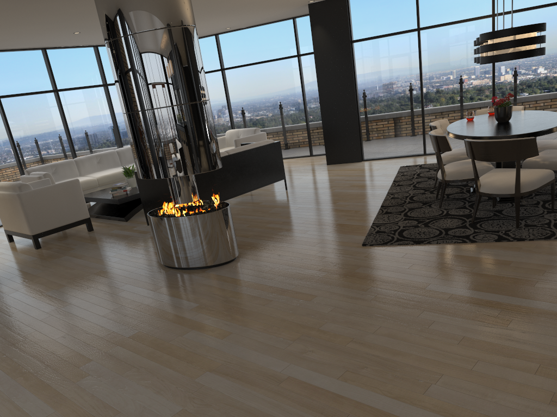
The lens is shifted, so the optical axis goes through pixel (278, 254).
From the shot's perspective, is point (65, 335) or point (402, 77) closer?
point (65, 335)

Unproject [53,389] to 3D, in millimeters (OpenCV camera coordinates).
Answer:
(-1358, 814, 2899)

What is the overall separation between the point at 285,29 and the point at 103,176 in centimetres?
463

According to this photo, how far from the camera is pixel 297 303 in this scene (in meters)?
3.51

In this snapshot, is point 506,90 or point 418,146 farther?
point 418,146

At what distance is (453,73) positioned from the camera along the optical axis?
7.82 m

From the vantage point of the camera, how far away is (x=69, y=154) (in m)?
8.85

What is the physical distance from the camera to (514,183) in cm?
422

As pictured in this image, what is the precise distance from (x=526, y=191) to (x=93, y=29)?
6.52 metres

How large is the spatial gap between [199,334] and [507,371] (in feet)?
6.26

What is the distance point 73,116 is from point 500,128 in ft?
24.0

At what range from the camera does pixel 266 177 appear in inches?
276

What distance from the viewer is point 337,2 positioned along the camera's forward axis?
7.91 meters

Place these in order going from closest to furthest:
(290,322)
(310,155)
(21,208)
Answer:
(290,322) → (21,208) → (310,155)

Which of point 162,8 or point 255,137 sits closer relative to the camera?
point 162,8

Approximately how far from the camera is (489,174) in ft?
14.9

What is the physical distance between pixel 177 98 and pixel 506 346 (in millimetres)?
3094

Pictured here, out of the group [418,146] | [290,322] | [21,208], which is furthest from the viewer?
[418,146]

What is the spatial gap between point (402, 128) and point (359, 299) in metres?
5.81

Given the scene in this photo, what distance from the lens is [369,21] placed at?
7970 mm

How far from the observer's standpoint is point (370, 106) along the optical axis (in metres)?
8.44

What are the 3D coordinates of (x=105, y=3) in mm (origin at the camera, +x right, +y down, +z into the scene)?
(-1402, -2040, 3897)

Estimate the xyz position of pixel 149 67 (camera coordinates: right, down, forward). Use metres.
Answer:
(-1.06, -1.53, 3.94)
